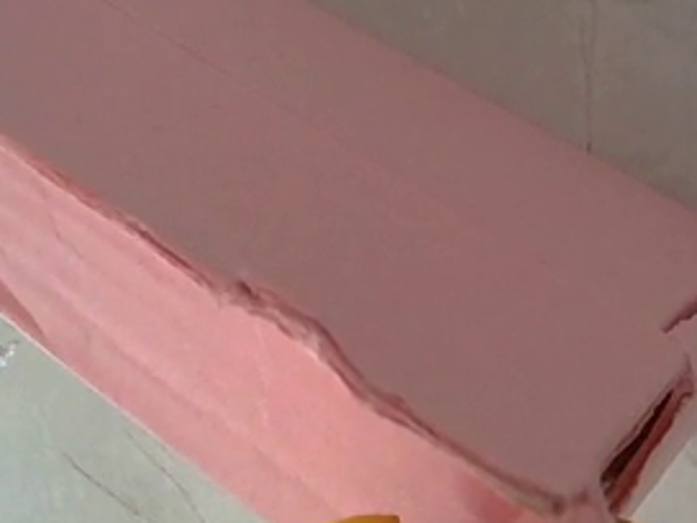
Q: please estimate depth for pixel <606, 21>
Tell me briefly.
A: Looks like 19.3 centimetres.
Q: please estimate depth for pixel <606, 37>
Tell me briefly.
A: Looks like 19.3 centimetres.
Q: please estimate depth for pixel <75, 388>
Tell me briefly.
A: Looks like 26.8 centimetres.
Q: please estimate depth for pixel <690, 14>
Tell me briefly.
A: Looks like 18.5 centimetres.
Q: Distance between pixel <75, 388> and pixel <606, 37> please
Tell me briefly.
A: 16.0 centimetres or so.
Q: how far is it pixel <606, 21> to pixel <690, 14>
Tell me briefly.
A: 1.7 centimetres
